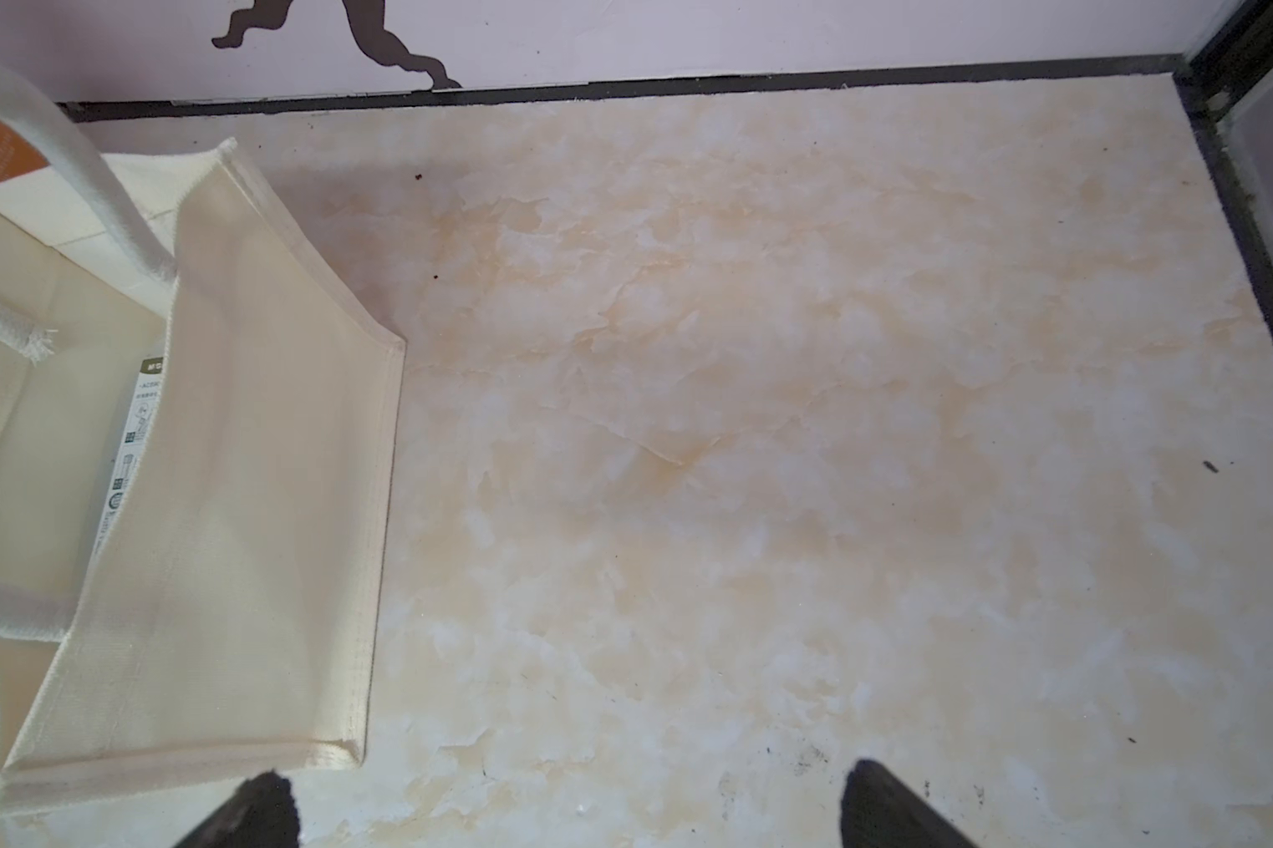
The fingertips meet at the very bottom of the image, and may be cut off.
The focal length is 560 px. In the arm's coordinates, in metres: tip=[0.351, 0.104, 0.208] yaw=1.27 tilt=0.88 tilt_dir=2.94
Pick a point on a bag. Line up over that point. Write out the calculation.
Bag: at (236, 522)
Spot straight below the gripper: (619, 769)
Error right in the picture ≈ -0.149 m
Error up in the picture ≈ 0.086 m
Picture right, in the arm's axes = (cos(yaw), sin(yaw)) = (cos(1.27), sin(1.27)) = (0.296, 0.955)
Picture up, in the arm's axes = (-sin(yaw), cos(yaw)) = (-0.955, 0.296)
Move = error right × picture right + error up × picture up = -0.149 × (0.296, 0.955) + 0.086 × (-0.955, 0.296) = (-0.126, -0.117) m
New position = tip + move = (0.351, 0.104) + (-0.126, -0.117) = (0.225, -0.013) m
Length of the move = √((-0.126)² + (-0.117)²) = 0.172 m
Lined up before the move (within 0.02 m)? 0.172 ≥ 0.02, so no
